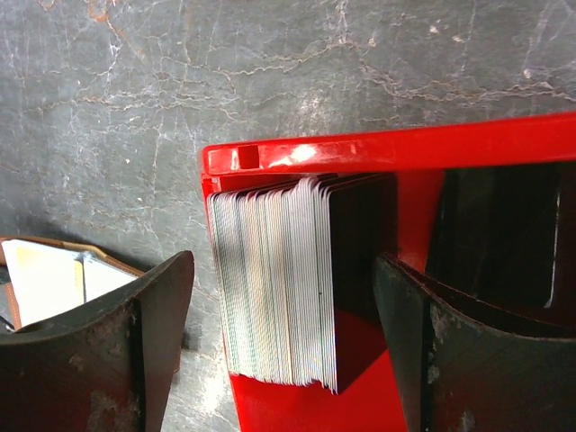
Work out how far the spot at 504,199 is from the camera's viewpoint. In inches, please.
That's 5.8 inches.
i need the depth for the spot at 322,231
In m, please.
Its depth is about 0.118 metres.
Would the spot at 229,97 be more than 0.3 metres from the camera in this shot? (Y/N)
N
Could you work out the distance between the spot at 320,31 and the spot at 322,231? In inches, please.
4.1 inches
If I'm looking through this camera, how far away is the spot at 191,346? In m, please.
About 0.248 metres.
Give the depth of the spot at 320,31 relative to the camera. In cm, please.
That's 16.6 centimetres.
